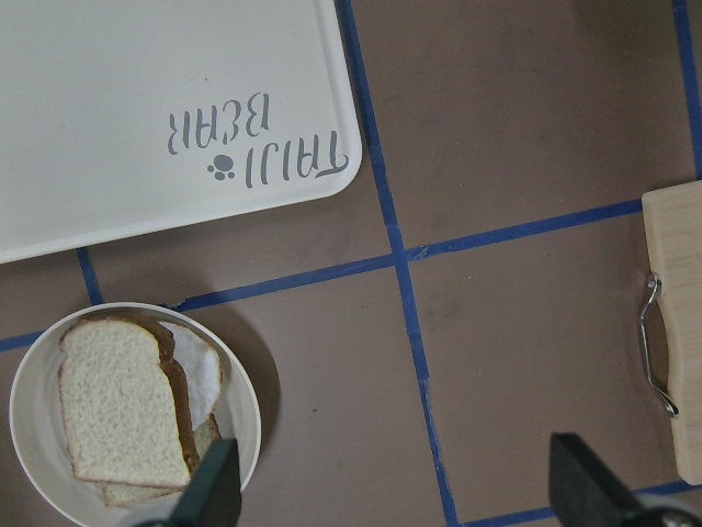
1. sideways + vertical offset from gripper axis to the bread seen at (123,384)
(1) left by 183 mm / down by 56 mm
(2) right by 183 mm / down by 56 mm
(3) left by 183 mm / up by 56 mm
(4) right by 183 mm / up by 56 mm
1
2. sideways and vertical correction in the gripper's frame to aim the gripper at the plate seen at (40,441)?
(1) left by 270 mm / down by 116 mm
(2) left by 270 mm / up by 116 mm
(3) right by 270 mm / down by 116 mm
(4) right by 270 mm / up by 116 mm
1
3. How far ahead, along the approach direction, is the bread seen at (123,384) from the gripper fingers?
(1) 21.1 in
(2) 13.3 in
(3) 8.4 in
3
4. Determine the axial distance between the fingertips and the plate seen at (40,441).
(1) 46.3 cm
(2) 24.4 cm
2
